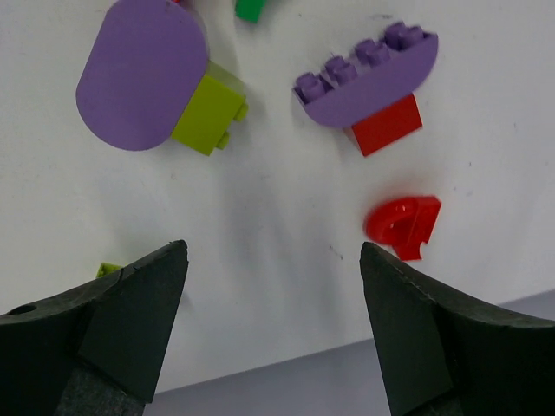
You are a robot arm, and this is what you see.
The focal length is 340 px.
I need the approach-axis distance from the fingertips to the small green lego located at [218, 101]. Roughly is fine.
Approx. 4 cm.
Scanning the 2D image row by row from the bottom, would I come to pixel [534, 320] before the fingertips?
Yes.
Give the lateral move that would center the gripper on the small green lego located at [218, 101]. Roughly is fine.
Left 2 cm.
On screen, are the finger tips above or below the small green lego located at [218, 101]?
Below.
